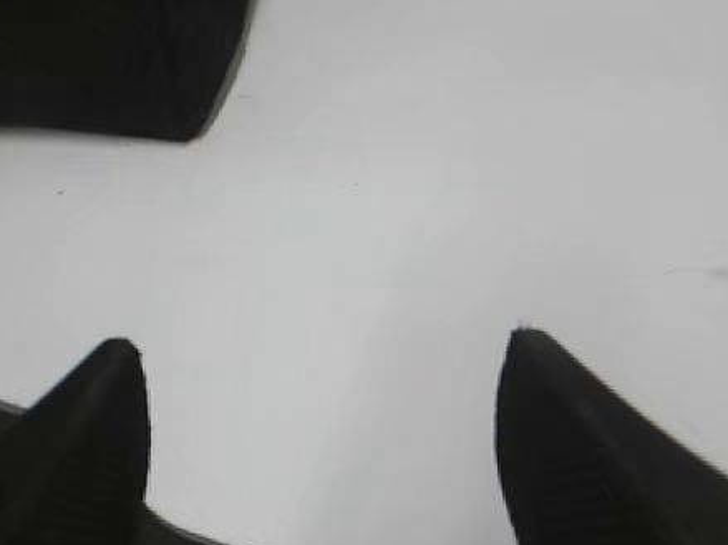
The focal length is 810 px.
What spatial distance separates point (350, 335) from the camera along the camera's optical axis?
1.220 ft

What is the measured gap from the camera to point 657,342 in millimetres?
374

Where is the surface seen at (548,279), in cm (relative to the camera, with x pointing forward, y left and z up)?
(38.7, -8.7, -0.3)

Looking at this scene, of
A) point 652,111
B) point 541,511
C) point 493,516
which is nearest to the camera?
point 541,511

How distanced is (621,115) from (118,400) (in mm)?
385

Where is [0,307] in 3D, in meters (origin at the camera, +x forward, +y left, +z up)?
(0.376, 0.169, -0.016)

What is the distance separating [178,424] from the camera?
1.152ft

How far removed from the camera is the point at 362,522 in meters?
0.334

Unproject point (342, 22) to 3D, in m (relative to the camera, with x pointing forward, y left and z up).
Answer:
(0.463, 0.012, 0.145)

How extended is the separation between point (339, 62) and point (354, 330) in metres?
0.163

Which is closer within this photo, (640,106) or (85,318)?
(85,318)

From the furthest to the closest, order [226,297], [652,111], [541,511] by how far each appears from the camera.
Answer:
[652,111] → [226,297] → [541,511]

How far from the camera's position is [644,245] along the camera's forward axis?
397mm

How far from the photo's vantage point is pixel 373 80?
444 mm

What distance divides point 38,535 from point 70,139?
1.237 feet

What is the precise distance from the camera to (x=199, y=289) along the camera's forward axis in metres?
0.382

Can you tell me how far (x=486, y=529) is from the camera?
0.334m

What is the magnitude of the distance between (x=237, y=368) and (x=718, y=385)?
0.210m

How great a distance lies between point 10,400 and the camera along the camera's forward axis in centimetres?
35.5

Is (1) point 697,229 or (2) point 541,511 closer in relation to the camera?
(2) point 541,511

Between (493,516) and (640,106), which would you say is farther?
(640,106)

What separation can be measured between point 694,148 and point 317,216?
197mm

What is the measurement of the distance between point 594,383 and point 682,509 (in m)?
0.028
